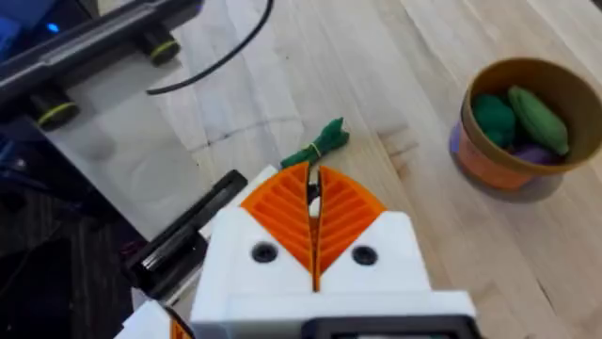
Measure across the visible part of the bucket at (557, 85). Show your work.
Actual size ≈ 14.2 cm
Opposite edges: (526, 58), (526, 183)
Size in pixels = 183 − 58 = 125 px
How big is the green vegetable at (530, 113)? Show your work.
Actual size ≈ 9.0 cm
Opposite edges: (509, 94), (568, 150)
Size in pixels = √((568 − 509)² + (150 − 94)²) = 81 px
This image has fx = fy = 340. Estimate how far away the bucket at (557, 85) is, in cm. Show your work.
Depth = focal length × actual size / size in pixels = 340 × 14.2 / 125 = 38.6 cm
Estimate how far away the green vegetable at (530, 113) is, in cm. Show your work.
Depth = focal length × actual size / size in pixels = 340 × 9.0 / 81 = 37.8 cm
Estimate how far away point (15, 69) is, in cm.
16.1
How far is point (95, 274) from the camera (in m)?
1.356
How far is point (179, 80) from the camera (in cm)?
55.5
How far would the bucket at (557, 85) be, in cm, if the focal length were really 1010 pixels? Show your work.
Depth = focal length × actual size / size in pixels = 1010 × 14.2 / 125 = 114.7 cm
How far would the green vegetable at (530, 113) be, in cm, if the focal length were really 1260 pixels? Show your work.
Depth = focal length × actual size / size in pixels = 1260 × 9.0 / 81 = 140.0 cm
